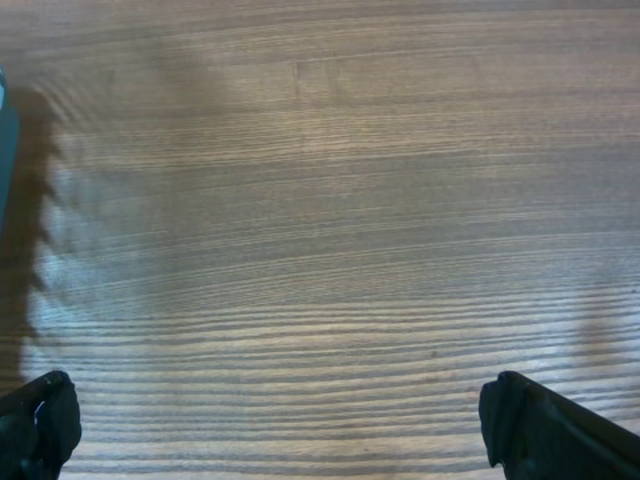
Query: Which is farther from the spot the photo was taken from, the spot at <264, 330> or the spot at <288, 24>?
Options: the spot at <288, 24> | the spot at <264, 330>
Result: the spot at <288, 24>
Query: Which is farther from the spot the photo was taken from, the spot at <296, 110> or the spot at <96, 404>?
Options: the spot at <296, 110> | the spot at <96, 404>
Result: the spot at <296, 110>
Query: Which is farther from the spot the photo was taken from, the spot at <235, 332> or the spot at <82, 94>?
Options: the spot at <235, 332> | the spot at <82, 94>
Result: the spot at <82, 94>
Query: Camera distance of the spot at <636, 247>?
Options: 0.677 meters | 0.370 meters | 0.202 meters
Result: 0.370 meters
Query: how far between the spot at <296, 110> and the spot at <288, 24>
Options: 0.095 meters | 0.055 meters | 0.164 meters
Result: 0.095 meters
